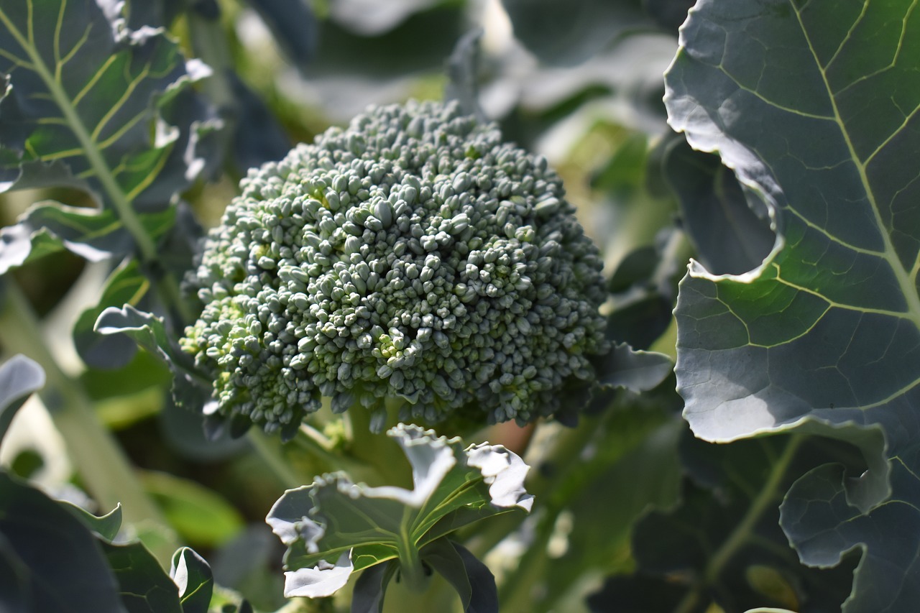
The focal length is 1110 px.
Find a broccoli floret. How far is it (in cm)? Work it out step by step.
Location: (398, 279)
Opposite edges: (200, 297), (597, 261)
Apparent span = √((597 - 200)² + (297 - 261)²) = 399 px
Physical span ≈ 9.8 cm
Depth = focal length × physical span / apparent span = 1110 × 9.8 / 399 = 27.3 cm
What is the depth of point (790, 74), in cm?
26.4
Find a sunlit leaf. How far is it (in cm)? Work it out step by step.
Location: (393, 513)
Opposite edges: (286, 553), (522, 461)
Apparent span = √((522 - 286)² + (553 - 461)²) = 253 px
Physical span ≈ 5.5 cm
Depth = focal length × physical span / apparent span = 1110 × 5.5 / 253 = 24.1 cm
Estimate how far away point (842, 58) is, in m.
0.263
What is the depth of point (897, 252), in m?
0.269
